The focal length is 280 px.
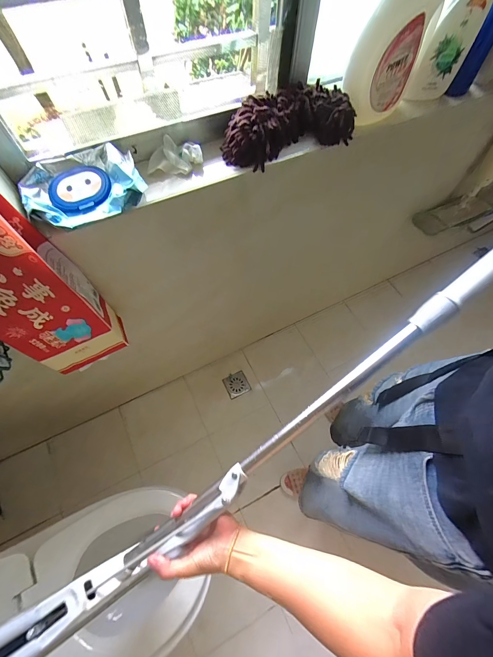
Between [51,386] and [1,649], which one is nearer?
[1,649]

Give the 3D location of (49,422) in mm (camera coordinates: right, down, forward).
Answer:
(-820, 393, 1180)

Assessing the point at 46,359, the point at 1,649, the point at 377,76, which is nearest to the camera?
the point at 1,649

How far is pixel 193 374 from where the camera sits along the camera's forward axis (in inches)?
52.59

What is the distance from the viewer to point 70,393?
115.6 cm

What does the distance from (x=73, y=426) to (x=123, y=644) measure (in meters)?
0.807

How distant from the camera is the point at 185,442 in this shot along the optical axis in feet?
4.122

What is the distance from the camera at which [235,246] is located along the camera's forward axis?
107.0cm

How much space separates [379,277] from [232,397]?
41.49 inches

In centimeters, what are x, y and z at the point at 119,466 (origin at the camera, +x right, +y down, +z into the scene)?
(-57.1, 61.9, 127.0)

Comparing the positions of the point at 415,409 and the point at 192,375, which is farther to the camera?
the point at 192,375

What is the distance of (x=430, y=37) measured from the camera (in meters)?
0.520

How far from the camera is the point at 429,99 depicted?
0.662m

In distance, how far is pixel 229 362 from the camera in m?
1.376

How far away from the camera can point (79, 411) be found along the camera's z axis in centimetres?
122.0

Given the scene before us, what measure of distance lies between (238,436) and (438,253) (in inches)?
61.29

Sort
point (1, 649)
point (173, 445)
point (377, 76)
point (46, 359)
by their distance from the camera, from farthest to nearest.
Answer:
point (173, 445)
point (46, 359)
point (377, 76)
point (1, 649)

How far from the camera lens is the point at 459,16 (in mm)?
513

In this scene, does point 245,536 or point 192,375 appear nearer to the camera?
point 245,536

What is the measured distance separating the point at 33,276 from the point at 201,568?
1.607ft

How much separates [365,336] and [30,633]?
4.957 ft

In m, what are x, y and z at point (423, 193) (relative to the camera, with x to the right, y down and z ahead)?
(0.653, -0.499, 1.042)

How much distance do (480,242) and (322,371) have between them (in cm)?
129.4
